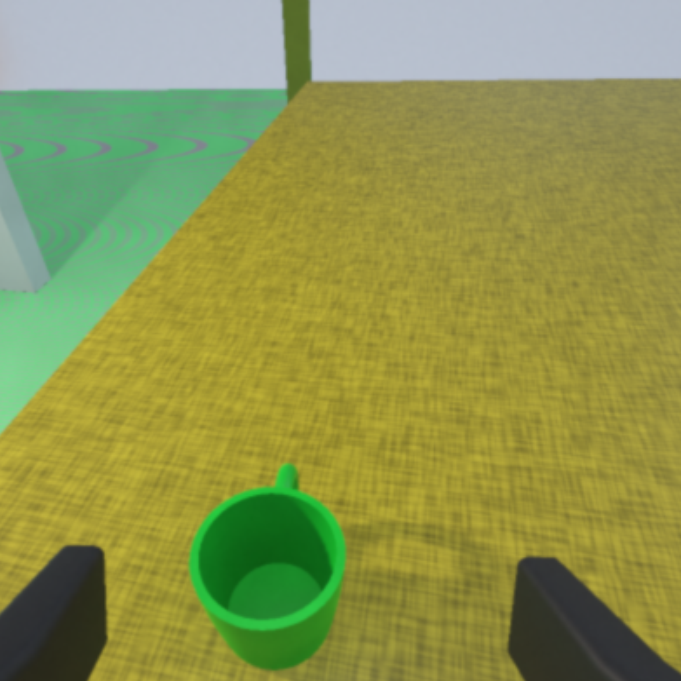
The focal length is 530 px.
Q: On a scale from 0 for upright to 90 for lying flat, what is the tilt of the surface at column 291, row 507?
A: 4°
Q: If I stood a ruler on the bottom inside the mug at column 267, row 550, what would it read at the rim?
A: 2.2 inches
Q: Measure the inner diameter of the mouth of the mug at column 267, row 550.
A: 2.5 inches
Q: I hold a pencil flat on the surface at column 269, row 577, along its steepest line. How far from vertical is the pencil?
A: 90°
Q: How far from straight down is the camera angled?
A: 53°
